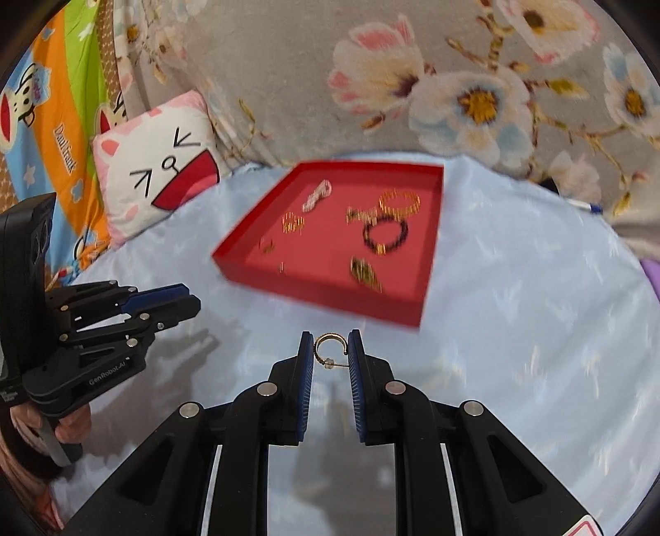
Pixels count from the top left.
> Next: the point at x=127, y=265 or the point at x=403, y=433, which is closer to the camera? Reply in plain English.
The point at x=403, y=433, I think.
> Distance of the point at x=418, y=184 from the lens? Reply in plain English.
About 35.6 cm from the camera.
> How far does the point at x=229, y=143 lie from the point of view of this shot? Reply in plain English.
59.0 cm or so.
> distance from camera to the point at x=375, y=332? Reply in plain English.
22.9 cm, roughly.
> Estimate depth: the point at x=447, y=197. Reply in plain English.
Around 33.4 cm.
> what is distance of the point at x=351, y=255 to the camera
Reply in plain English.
The point at x=351, y=255 sits about 30.3 cm away.
